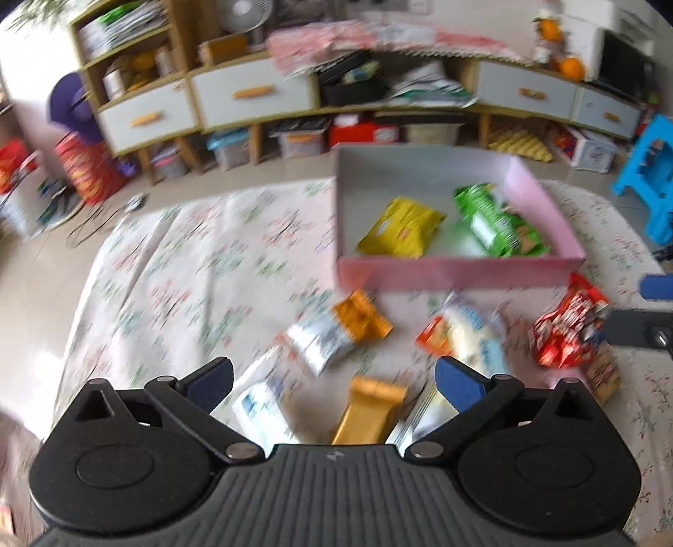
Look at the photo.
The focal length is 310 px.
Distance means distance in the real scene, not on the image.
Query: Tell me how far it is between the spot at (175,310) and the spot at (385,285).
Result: 199 mm
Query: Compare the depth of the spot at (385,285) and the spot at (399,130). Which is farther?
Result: the spot at (399,130)
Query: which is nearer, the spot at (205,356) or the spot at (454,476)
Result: the spot at (454,476)
